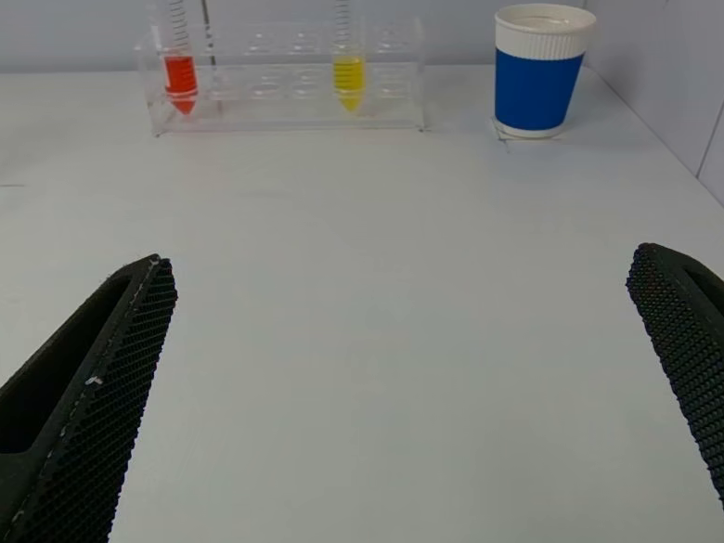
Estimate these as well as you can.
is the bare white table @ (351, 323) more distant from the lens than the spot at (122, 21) No
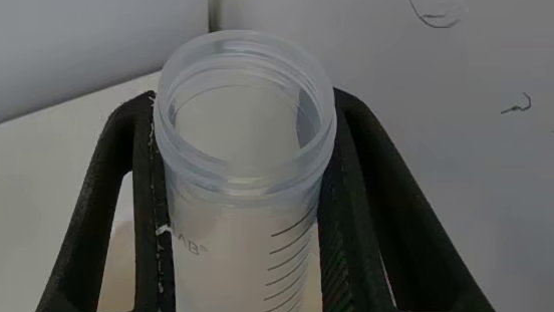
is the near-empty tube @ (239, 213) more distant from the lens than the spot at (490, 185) No
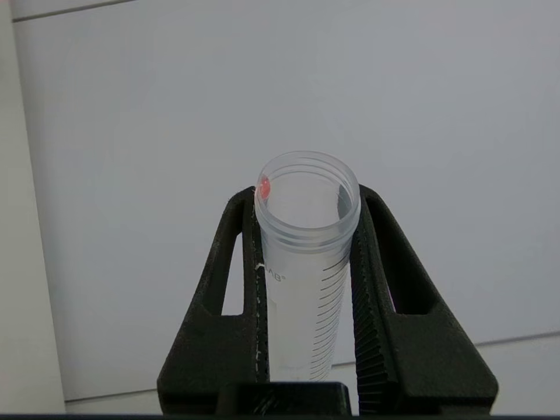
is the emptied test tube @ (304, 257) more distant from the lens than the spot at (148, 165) No
